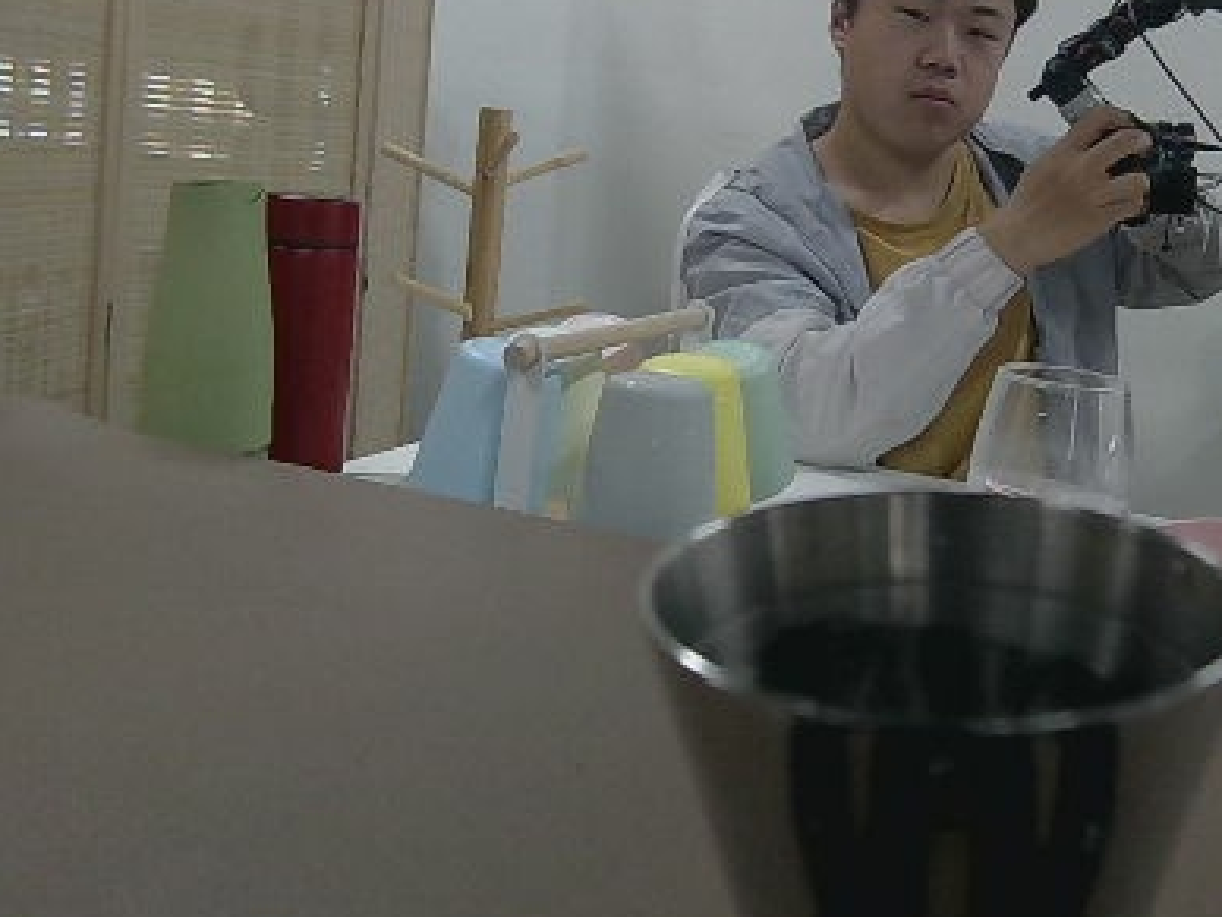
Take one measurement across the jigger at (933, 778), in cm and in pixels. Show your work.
Actual span ≈ 4.4 cm
Opposite edges: (697, 778), (1198, 778)
Apparent span = 1198 − 697 = 501 px
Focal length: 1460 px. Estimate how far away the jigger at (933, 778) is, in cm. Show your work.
Distance from the camera = focal length × actual span ÷ apparent span = 1460 × 4.4 ÷ 501 = 12.8 cm
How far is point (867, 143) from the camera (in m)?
1.412
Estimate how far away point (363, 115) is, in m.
1.929
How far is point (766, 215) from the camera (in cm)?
141.4
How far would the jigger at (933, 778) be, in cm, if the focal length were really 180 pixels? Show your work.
Distance from the camera = focal length × actual span ÷ apparent span = 180 × 4.4 ÷ 501 = 1.6 cm
